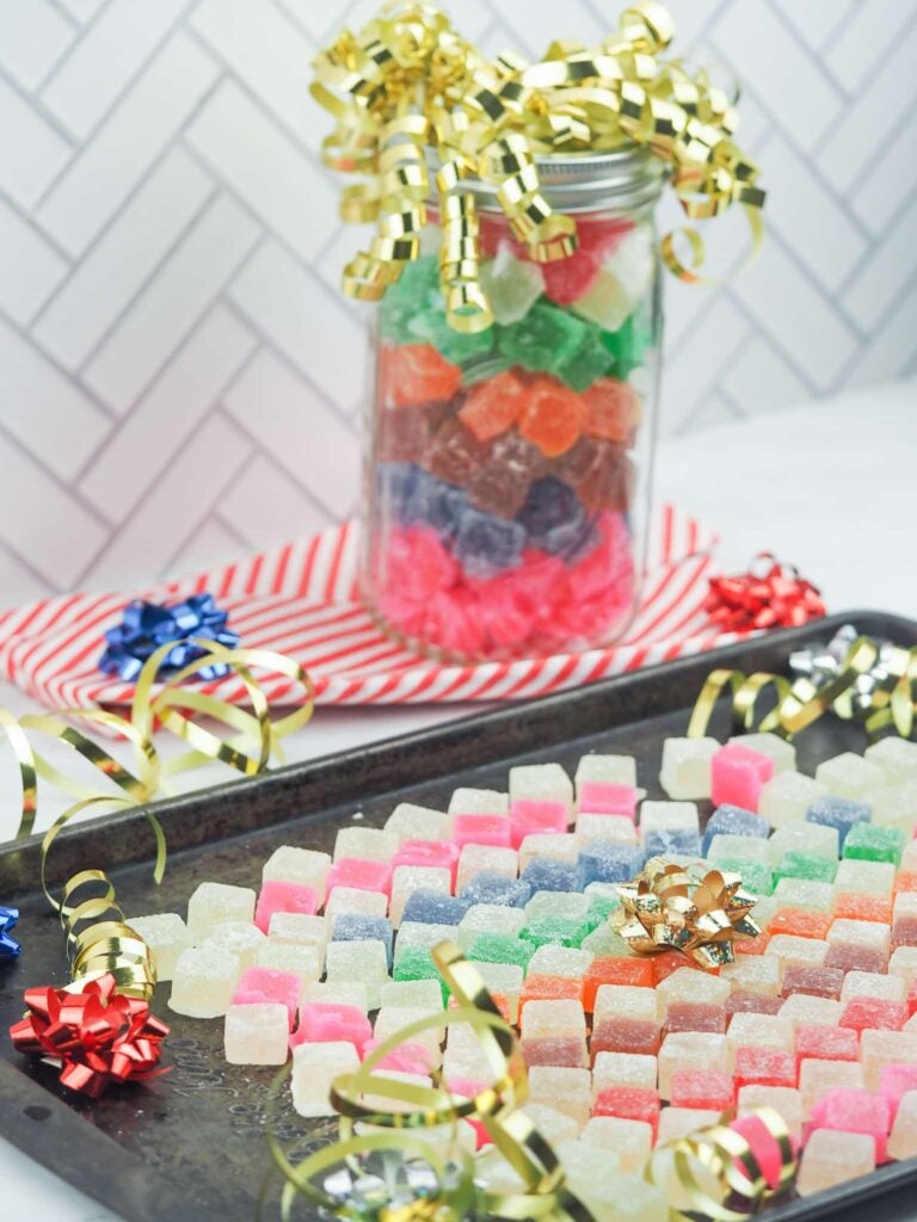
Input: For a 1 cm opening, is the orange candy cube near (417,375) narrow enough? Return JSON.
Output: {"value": false}
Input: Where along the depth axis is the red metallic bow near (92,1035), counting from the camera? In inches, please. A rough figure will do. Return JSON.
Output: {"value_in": 32}
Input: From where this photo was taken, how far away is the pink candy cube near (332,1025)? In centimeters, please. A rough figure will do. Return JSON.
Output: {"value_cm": 84}
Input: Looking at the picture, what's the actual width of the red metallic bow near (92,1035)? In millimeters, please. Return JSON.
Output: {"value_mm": 39}
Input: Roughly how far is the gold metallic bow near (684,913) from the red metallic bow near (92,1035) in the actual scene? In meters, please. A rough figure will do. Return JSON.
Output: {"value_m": 0.17}
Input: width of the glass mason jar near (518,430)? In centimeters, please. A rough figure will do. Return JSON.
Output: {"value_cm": 9}
